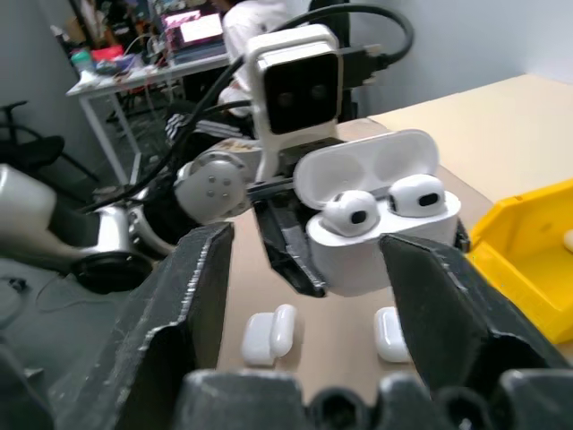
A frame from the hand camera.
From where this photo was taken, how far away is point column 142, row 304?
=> 0.062 m.
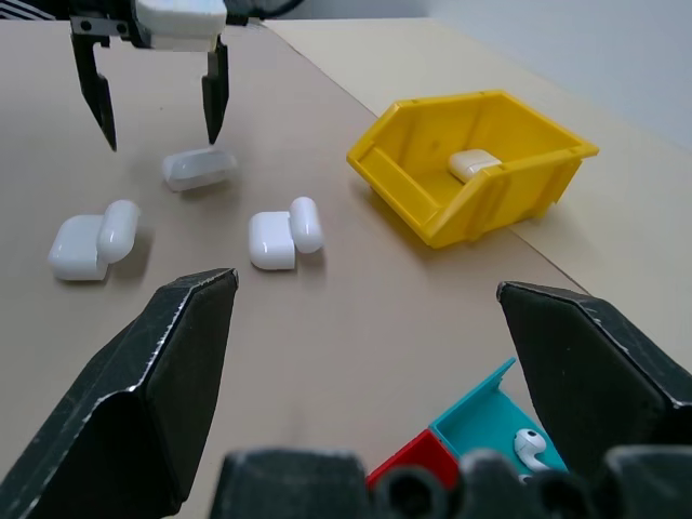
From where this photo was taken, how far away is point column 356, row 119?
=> 0.464 m.
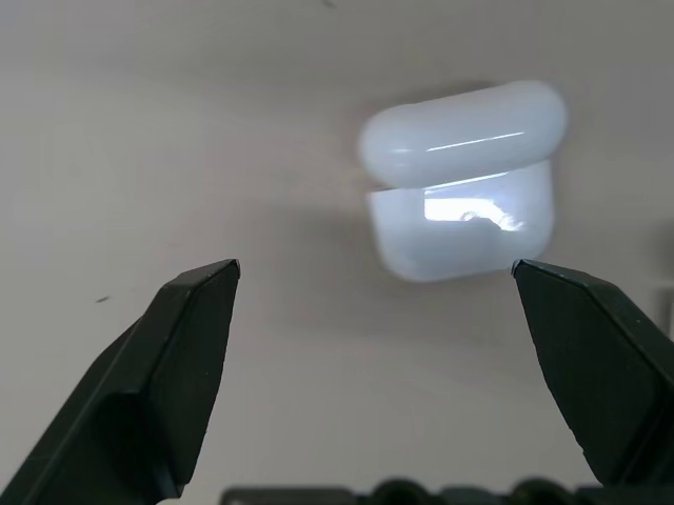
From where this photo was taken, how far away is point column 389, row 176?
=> 0.104 m.
